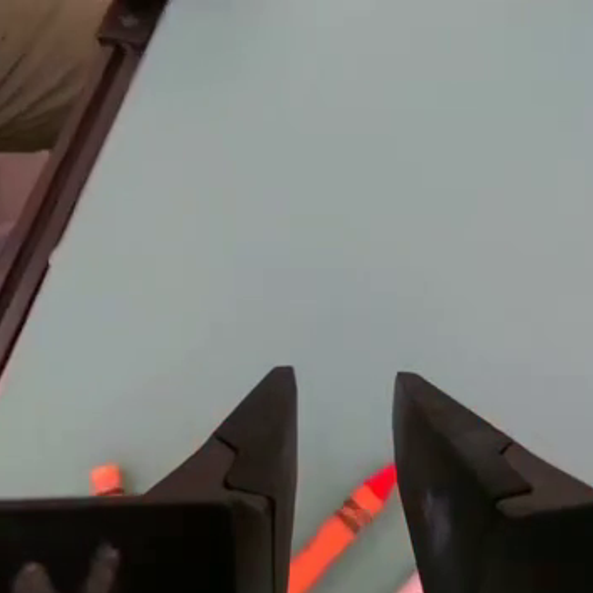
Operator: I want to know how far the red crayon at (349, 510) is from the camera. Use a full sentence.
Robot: The range from the camera to the red crayon at (349, 510) is 15.1 centimeters.
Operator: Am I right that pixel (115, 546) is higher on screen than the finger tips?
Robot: No.
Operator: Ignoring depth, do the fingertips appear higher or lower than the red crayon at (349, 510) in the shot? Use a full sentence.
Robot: The fingertips are higher in the shot.
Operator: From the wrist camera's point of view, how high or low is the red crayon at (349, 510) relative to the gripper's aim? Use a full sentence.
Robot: The up/down offset of the red crayon at (349, 510) from the tool axis, in the gripper's frame, is 5.1 centimeters down.
